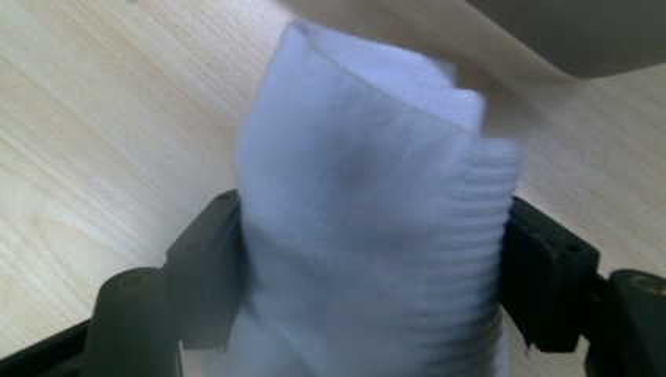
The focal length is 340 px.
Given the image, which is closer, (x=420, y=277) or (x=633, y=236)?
(x=420, y=277)

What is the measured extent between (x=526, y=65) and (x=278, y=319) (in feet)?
0.324

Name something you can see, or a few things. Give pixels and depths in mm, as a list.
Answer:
- white sock (369, 228): 76 mm

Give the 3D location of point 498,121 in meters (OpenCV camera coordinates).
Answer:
(0.050, -0.020, 0.102)

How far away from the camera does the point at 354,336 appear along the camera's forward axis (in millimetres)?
79

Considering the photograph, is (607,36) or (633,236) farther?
(633,236)

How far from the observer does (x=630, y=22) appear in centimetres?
6.6

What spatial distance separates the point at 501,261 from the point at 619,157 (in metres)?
0.056

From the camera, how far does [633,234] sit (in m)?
0.103

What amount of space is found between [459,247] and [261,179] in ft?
0.160

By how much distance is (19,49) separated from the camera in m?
0.111

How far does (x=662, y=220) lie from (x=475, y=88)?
0.070 metres

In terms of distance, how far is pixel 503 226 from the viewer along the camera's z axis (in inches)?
3.17

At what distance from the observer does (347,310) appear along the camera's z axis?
0.256 feet

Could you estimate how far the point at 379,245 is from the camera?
7.7 centimetres

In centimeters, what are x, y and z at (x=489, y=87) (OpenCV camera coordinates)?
(4.7, -3.0, 10.1)

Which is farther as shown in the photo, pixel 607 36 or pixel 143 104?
pixel 143 104

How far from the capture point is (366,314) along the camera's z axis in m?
0.078
